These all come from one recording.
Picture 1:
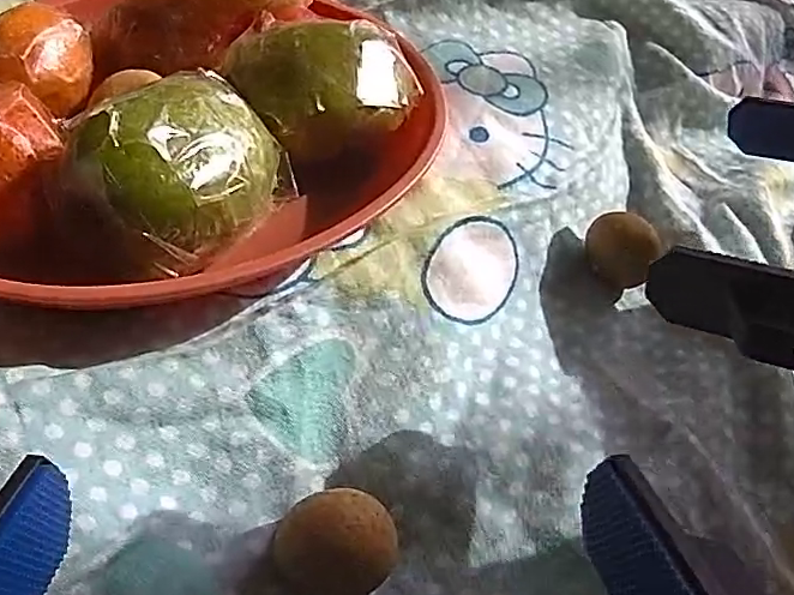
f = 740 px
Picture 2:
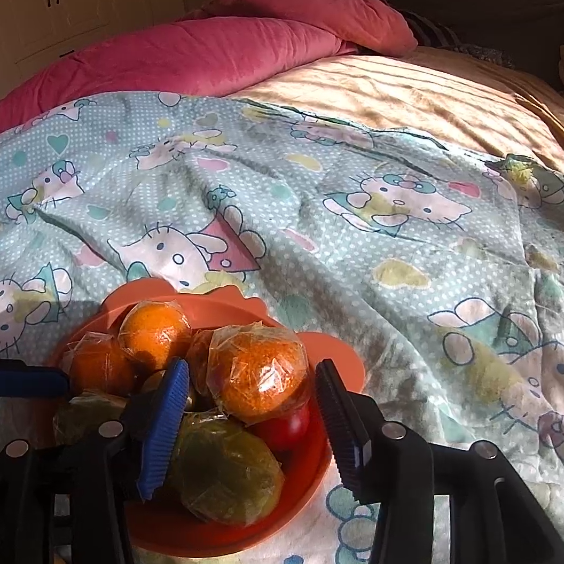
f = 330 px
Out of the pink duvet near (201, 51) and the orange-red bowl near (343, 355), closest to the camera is the orange-red bowl.
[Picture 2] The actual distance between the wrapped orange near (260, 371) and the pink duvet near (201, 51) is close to 0.55 meters.
